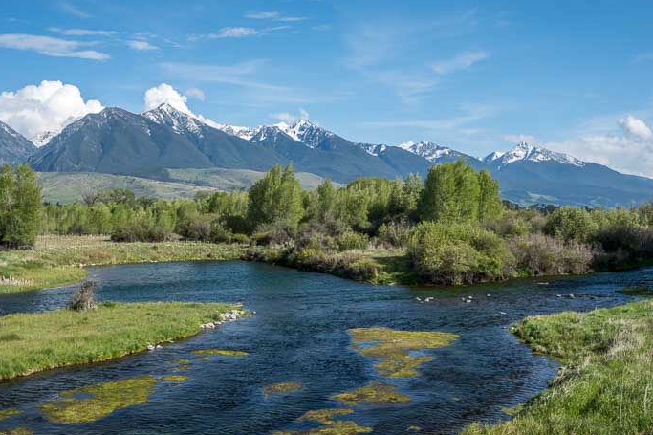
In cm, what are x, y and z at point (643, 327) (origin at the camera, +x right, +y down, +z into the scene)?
(1902, 662, 3138)

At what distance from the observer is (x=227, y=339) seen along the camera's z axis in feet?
121

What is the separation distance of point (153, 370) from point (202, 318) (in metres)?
13.0

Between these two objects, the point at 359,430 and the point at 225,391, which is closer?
the point at 359,430

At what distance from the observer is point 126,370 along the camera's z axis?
29301mm

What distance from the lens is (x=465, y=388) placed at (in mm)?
25916

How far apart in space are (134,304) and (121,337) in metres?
13.5

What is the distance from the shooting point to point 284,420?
71.5 feet

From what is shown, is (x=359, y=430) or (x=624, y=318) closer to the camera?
(x=359, y=430)

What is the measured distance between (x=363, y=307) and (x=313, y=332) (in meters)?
12.6

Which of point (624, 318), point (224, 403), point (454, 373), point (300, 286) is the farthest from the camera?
point (300, 286)

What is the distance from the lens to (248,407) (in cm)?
2330

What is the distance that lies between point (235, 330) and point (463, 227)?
48.5 meters

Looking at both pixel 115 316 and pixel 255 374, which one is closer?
pixel 255 374

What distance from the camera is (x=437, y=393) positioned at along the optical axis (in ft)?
82.6

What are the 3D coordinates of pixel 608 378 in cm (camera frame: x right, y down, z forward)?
(1179, 674, 2182)

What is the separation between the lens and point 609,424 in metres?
17.9

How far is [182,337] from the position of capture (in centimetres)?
3735

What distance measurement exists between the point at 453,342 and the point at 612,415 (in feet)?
57.5

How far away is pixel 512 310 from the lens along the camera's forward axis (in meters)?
49.0

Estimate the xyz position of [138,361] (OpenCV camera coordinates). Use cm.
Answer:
(-1137, 874, 3113)

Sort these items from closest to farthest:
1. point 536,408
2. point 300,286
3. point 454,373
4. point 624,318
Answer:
1. point 536,408
2. point 454,373
3. point 624,318
4. point 300,286

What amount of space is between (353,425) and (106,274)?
219ft
